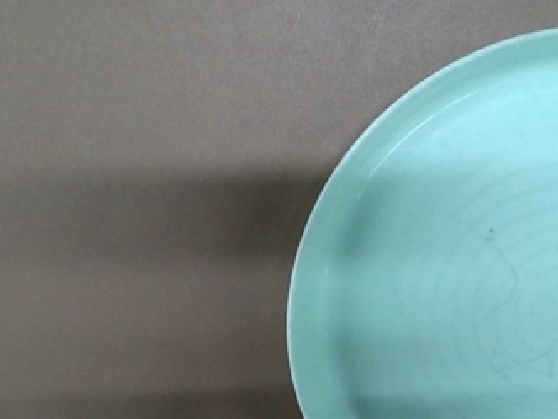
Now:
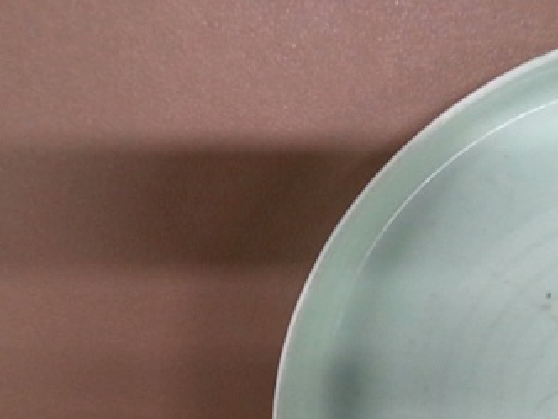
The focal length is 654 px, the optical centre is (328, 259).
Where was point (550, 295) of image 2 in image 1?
[492, 230]
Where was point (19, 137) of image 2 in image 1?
[103, 118]
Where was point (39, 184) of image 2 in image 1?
[117, 152]
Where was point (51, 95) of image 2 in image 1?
[126, 87]
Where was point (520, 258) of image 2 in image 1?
[469, 203]
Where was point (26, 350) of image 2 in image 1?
[106, 276]
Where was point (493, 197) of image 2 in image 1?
[447, 158]
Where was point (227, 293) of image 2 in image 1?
[253, 231]
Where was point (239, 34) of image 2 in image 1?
[261, 42]
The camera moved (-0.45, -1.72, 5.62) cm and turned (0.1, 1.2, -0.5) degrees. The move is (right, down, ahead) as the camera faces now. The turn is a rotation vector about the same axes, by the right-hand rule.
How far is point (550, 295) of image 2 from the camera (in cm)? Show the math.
Same point in image 1: (492, 230)
Lens distortion: small
Corrected for the turn = (492, 230) rotated by (-0.1, -1.2, 0.5) degrees = (478, 233)
Shift in x = 478 − 550 = -72 px
Pixels from centre = 478 − 328 = 150 px
Depth = (focal length × move right − pixels from centre × move ahead) ÷ shift = (654 × (-0.45) − 150 × 5.62) ÷ (-72) = (-294.3 − 843) ÷ (-72) = -1137.3 ÷ (-72) = 15.8 cm
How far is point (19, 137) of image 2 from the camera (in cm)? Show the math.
Same point in image 1: (103, 118)
Lens distortion: small
Corrected for the turn = (103, 118) rotated by (-0.1, -1.2, 0.5) degrees = (89, 116)
Shift in x = 89 − 19 = 70 px
Pixels from centre = 89 − 328 = -239 px
Depth = (focal length × move right − pixels from centre × move ahead) ÷ shift = (654 × (-0.45) − (-239) × 5.62) ÷ 70 = (-294.3 − (-1343.18)) ÷ 70 = 1048.88 ÷ 70 = 15.0 cm
